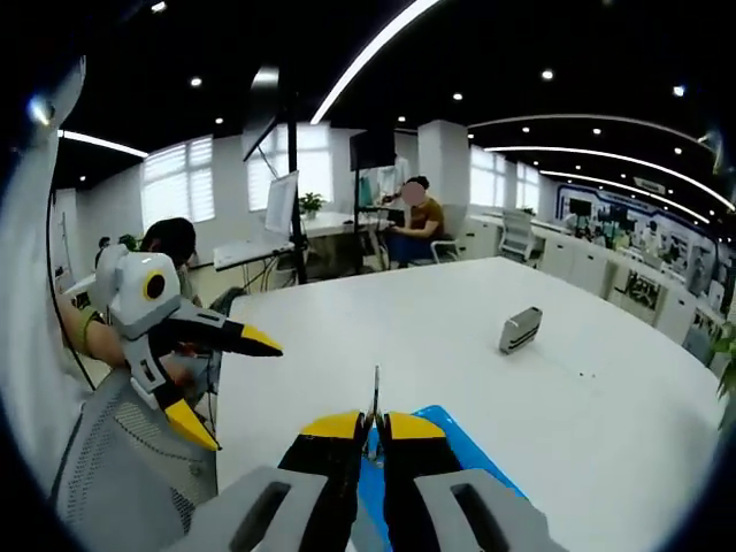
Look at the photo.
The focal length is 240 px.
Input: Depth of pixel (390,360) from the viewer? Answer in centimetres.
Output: About 40.8 cm.
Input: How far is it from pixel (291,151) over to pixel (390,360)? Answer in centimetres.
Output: Around 79.5 cm.
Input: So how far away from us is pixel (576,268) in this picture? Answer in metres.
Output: About 1.770 m from the camera.
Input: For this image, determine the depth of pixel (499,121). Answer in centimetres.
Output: Estimated at 280.9 cm.
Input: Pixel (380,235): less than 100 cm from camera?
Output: no
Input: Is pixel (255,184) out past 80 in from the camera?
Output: yes
